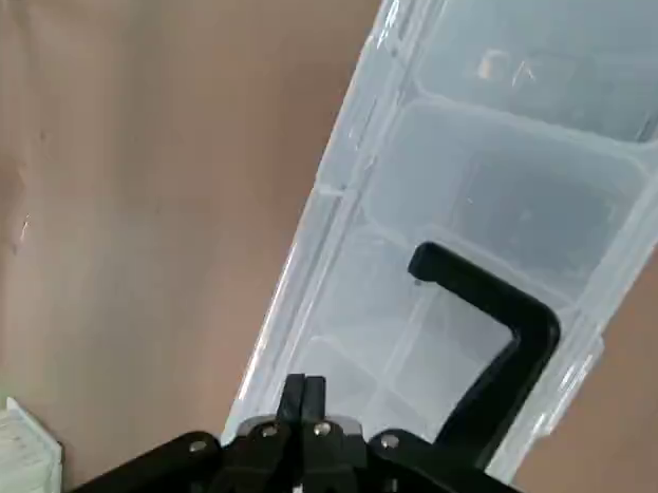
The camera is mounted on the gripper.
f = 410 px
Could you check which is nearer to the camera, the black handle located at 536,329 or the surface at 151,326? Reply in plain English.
The black handle located at 536,329 is closer to the camera.
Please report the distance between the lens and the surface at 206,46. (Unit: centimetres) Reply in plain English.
40.1 cm.
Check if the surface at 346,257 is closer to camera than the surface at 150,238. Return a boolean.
true
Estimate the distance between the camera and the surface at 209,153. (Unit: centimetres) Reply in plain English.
Approximately 39.4 cm.
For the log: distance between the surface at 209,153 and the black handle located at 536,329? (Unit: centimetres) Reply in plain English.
Somewhere around 33.3 cm.
